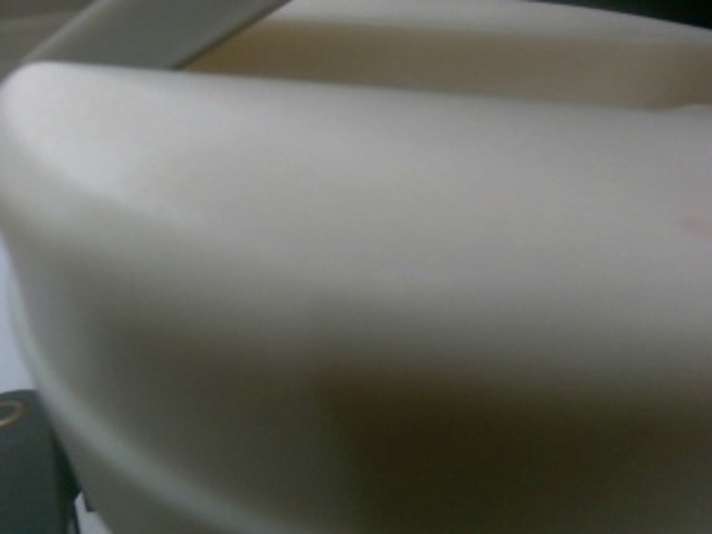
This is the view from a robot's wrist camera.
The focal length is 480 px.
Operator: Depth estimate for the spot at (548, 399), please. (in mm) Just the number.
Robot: 59
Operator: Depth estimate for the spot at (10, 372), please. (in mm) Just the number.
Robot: 156
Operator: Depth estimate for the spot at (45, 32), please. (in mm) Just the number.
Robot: 1137
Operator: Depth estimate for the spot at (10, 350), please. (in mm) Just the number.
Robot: 163
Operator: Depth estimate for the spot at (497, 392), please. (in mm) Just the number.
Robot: 59
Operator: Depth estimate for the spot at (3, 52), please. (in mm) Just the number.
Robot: 1089
